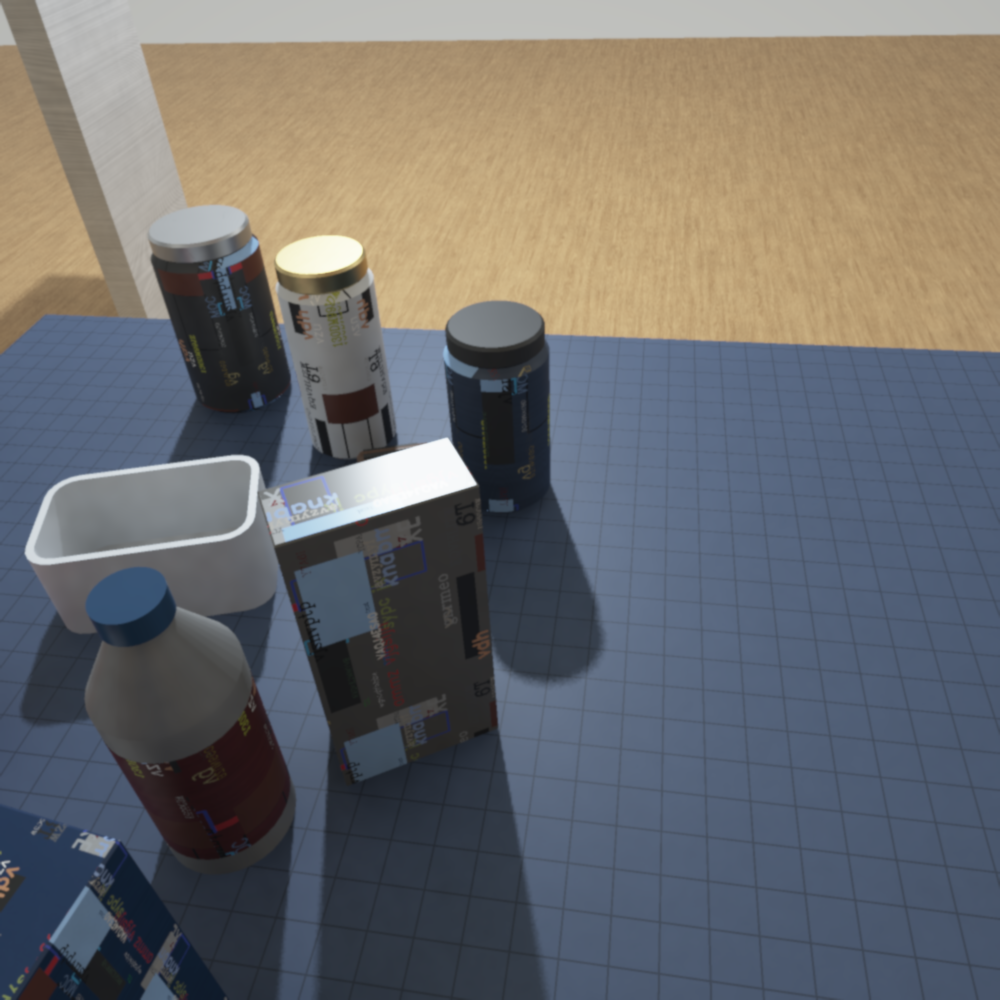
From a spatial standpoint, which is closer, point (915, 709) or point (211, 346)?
point (915, 709)

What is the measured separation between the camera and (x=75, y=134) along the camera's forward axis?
5.957 feet

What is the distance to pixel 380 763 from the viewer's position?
0.441 meters

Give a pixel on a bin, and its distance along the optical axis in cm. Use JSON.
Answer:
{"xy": [153, 519], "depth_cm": 57.7}

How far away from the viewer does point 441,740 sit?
450 millimetres

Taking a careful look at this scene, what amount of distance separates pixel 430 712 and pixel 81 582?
9.04 inches

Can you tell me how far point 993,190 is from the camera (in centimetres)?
267.8

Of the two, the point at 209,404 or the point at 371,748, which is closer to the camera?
the point at 371,748

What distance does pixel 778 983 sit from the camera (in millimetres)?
363

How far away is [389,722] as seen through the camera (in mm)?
423

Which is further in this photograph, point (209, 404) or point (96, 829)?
point (209, 404)

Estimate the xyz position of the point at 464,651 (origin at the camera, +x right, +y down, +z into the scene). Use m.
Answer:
(-0.017, 0.073, 0.412)

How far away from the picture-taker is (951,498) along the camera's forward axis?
0.587 meters

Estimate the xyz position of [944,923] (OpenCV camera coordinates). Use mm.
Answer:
(196, 187, 379)

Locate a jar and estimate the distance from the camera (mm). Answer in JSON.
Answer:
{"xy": [220, 307], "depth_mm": 636}

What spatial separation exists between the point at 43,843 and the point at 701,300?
2.203m

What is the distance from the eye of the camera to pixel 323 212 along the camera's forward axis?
2789 millimetres

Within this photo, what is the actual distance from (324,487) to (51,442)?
439mm

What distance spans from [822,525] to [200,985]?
0.454m
